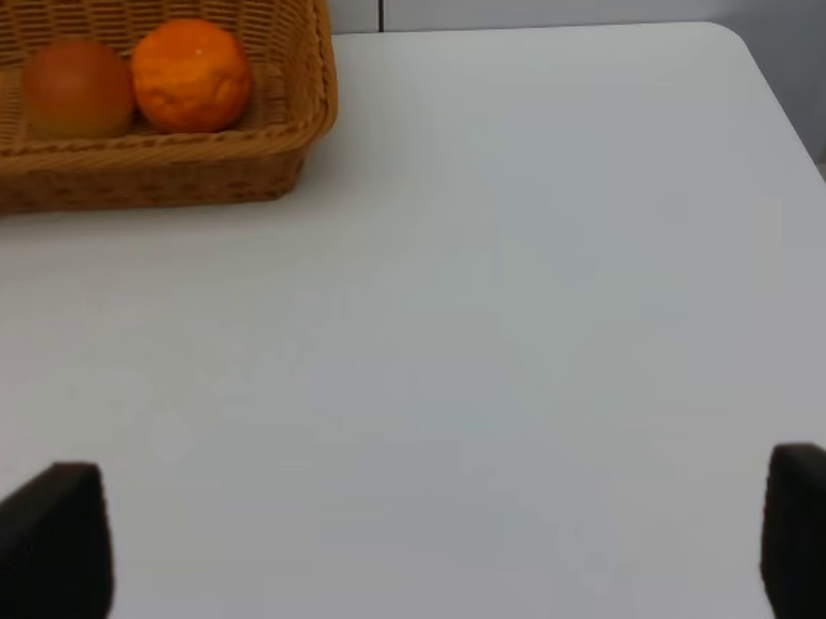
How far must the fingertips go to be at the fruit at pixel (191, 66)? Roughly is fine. Estimated at 44 centimeters.
